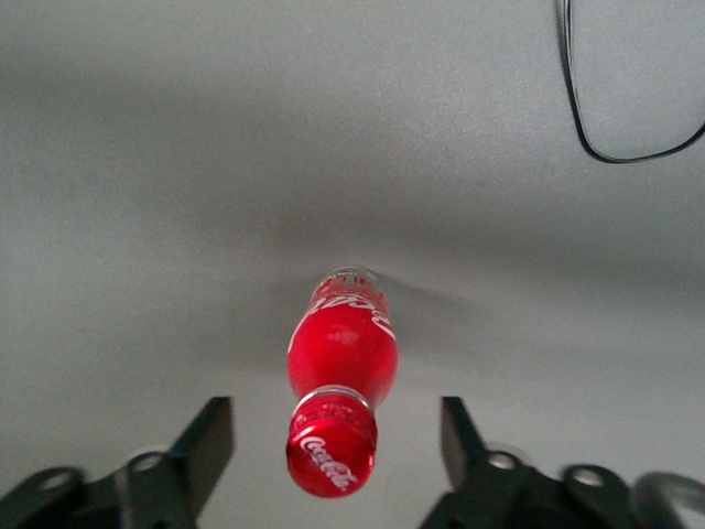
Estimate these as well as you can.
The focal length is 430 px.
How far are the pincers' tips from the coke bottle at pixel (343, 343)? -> 2.6 cm.
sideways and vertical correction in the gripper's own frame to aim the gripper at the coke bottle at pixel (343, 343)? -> Right by 0.4 cm, then up by 2.1 cm.
